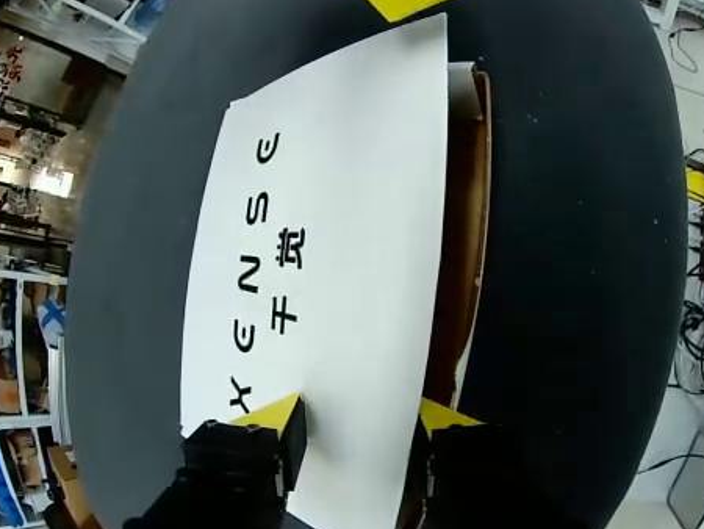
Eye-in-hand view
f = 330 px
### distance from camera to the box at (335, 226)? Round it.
Maybe 11 cm.

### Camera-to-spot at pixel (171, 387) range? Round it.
Around 23 cm.

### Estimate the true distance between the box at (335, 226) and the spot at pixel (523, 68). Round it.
I get 13 cm.

